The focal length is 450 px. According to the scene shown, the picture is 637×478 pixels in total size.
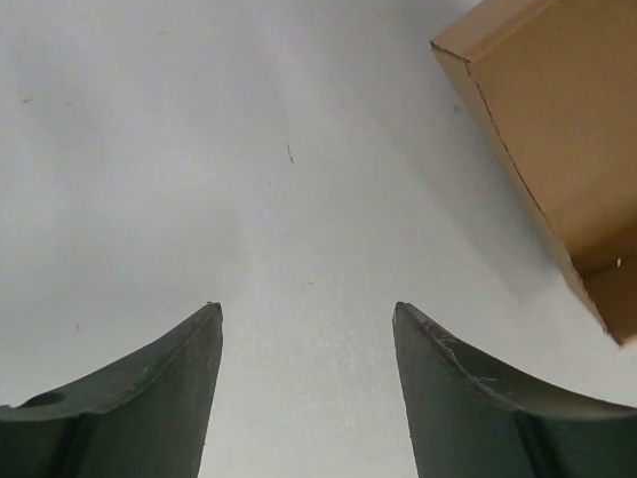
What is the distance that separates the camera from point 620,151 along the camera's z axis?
0.793 ft

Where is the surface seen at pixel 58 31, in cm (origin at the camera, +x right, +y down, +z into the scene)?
(-11.1, -8.9, 18.8)

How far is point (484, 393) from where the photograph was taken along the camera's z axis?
75 millimetres

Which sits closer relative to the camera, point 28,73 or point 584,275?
point 28,73

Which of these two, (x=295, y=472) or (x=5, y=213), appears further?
(x=295, y=472)

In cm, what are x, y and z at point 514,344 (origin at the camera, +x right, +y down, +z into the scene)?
(12.1, 6.6, 27.4)

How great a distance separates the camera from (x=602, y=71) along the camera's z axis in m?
0.220

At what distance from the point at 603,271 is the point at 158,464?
0.281 meters

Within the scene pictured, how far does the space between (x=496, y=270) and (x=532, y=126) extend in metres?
0.085

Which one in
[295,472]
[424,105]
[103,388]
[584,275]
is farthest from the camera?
[584,275]

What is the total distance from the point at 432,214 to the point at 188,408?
183mm

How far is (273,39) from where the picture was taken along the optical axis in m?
0.220

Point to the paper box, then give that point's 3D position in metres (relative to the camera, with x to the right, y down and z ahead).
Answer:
[582,142], at (0.141, -0.051, 0.238)

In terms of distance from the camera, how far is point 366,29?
0.778 ft

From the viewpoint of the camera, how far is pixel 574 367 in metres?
0.291

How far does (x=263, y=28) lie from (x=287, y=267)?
118 mm

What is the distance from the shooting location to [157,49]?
20.2 centimetres

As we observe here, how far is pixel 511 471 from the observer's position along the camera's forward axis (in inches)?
2.48
